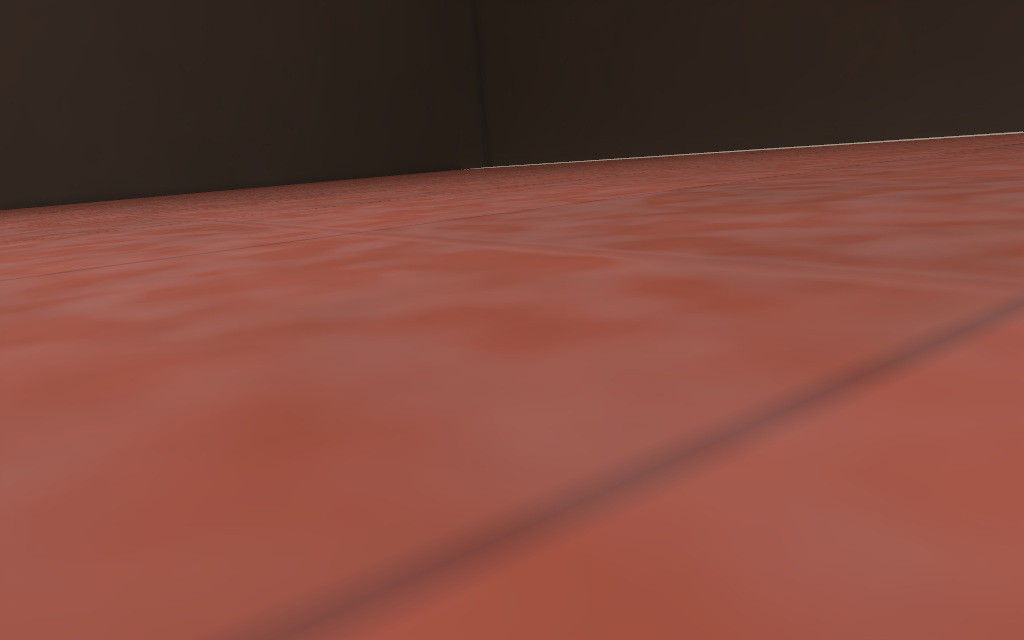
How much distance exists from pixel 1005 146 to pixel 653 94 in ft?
7.121

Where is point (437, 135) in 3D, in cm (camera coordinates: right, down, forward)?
(-41.9, -103.7, 403.7)

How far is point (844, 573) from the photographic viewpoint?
7.3cm

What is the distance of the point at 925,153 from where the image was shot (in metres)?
1.097

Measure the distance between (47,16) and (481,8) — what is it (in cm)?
210.7

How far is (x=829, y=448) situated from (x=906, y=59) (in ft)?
8.708

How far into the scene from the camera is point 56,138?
2.986 m

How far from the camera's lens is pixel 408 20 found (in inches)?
151.29

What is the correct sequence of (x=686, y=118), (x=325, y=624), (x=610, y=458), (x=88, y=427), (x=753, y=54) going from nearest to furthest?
1. (x=325, y=624)
2. (x=610, y=458)
3. (x=88, y=427)
4. (x=753, y=54)
5. (x=686, y=118)

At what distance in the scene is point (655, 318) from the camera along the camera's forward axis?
18.7 cm

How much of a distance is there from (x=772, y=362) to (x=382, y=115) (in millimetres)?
3915

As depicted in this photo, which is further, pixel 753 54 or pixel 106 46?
pixel 106 46

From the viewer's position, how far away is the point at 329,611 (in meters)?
0.073

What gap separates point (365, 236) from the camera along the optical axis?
0.482m

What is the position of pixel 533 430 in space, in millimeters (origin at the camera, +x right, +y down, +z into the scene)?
(4, 18, 117)

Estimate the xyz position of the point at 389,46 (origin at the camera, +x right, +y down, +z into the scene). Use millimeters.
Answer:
(-648, -1446, 3798)

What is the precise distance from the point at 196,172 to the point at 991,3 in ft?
10.226

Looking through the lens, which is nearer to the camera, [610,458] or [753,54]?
[610,458]

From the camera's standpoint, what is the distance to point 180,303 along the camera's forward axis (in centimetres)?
27.1

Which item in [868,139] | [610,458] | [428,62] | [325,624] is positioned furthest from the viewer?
[428,62]

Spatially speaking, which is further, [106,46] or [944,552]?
[106,46]

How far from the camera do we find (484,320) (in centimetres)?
20.1

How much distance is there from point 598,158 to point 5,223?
2650 mm
